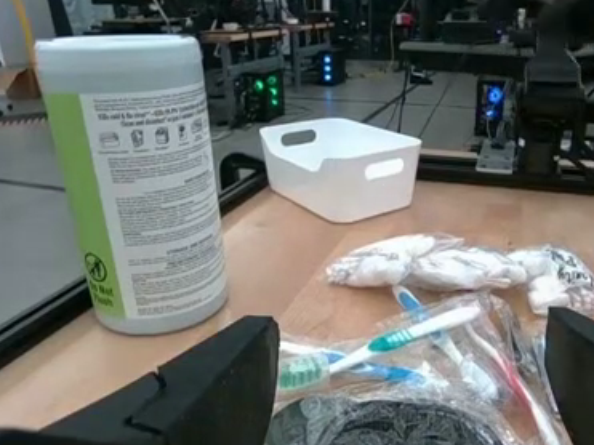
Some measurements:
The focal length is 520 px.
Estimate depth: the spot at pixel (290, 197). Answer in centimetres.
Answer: 67.9
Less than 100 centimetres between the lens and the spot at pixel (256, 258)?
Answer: yes
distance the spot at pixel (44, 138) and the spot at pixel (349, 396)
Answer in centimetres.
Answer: 497.0
